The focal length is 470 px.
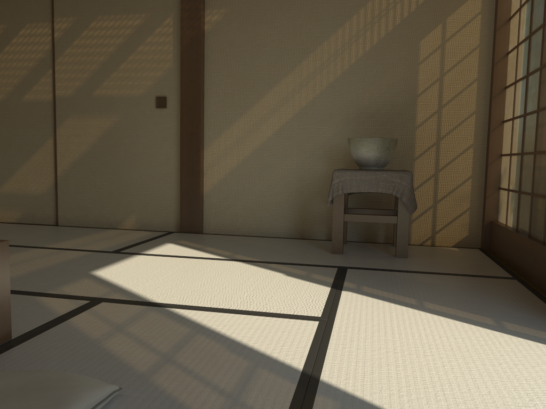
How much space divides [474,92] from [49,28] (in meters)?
3.78

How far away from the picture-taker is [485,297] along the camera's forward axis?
2.30 m

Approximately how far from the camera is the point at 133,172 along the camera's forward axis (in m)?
4.31

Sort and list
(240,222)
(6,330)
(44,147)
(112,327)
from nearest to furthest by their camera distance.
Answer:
(6,330), (112,327), (240,222), (44,147)

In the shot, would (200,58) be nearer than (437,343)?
No

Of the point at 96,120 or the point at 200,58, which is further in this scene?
the point at 96,120

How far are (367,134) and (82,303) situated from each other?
2.59m

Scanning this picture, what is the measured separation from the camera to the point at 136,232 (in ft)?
13.4

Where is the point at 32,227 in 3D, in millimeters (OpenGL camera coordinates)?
(-2173, -209, -4267)

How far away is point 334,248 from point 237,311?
1.44 metres

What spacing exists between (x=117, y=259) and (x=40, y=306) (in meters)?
0.97

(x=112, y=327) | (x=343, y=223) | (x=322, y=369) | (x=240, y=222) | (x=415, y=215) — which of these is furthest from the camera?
(x=240, y=222)

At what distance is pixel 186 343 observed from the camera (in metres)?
1.64

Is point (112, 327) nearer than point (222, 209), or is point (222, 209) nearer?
point (112, 327)

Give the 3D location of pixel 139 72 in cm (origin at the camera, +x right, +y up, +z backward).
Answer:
(-119, 118, -421)

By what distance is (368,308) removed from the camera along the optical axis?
81.9 inches

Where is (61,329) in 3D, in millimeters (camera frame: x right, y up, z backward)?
(-784, -464, -1749)

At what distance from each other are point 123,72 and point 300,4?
1678mm

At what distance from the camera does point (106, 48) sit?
168 inches

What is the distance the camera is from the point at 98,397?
116cm

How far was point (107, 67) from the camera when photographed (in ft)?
14.0

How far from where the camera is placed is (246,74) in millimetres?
4005

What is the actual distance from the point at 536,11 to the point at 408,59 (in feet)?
3.24
